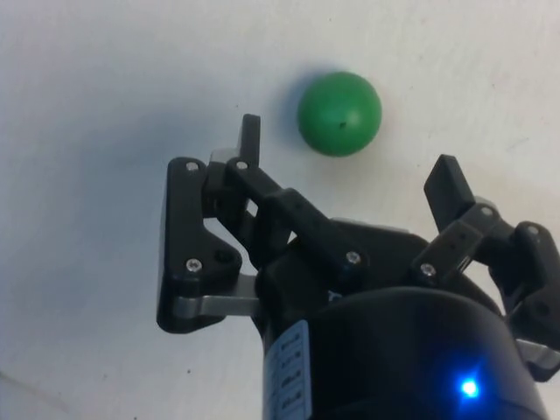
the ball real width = 1.7 inches.
